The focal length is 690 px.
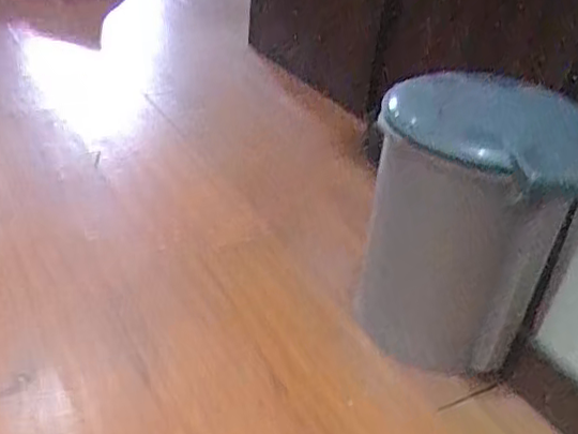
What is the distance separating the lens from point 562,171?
71.3 centimetres

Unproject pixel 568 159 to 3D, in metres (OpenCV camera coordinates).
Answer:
(0.289, -0.060, 0.721)

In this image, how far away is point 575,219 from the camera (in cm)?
74.1

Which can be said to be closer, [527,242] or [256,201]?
[527,242]

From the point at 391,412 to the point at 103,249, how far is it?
0.651 metres

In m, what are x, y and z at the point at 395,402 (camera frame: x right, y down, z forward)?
(0.127, 0.220, 0.824)

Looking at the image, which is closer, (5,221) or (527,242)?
(527,242)

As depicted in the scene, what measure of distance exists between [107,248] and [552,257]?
79.6cm

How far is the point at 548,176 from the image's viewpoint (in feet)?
2.299

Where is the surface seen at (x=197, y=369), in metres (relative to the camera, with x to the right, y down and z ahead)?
(-0.131, 0.218, 0.979)

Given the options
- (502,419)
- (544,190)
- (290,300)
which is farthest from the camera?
(290,300)

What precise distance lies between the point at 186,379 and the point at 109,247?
1.278ft

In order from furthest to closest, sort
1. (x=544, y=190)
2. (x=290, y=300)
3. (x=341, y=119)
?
(x=341, y=119) → (x=290, y=300) → (x=544, y=190)

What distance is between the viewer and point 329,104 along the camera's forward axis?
53.74 inches

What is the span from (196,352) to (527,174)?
551mm

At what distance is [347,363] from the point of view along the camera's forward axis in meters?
0.864

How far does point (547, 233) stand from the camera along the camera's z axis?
0.735m

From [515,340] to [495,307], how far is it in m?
0.049

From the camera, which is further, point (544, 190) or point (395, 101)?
point (395, 101)

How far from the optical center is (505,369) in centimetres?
83.8

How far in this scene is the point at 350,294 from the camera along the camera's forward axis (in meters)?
0.962

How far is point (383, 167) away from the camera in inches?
34.97

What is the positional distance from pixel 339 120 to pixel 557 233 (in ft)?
2.354
